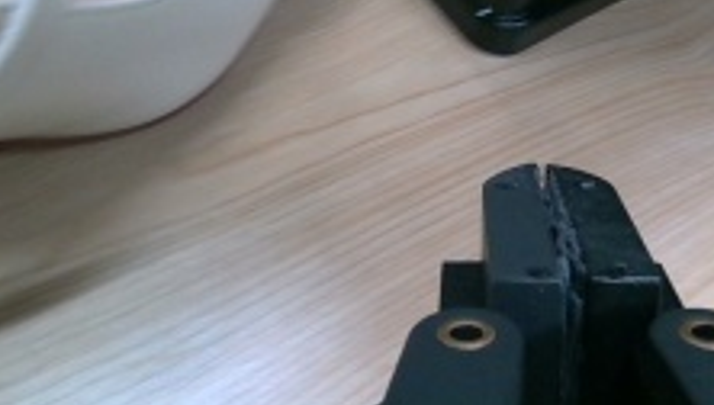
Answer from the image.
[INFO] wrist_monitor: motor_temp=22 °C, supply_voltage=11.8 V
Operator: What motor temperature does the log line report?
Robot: 22 °C
Operator: Point <104, 287> closer than the point located at <11, 40>? Write 1 for yes and 0 for no.
Robot: 0
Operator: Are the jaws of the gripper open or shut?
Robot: Shut, or very nearly so
Operator: When you look at this photo, can you tell me which of the two, point <220, 136> or point <184, 364>, is positioned farther away from the camera that took it?
Robot: point <220, 136>
Operator: Are the camera and point <381, 252> separated by more than 8 centimetres? Write 1 for yes and 0 for no.
Robot: 1
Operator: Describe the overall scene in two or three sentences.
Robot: A black gripper reaches in from the lower right over a pale wood-grain surface. Part of a white, curved object is visible in the upper left, and the corner of a shiny black object shows at the top. Most of the surface between them is bare.
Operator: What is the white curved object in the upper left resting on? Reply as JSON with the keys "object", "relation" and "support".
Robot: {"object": "white curved object", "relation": "on", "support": "wood-grain surface"}
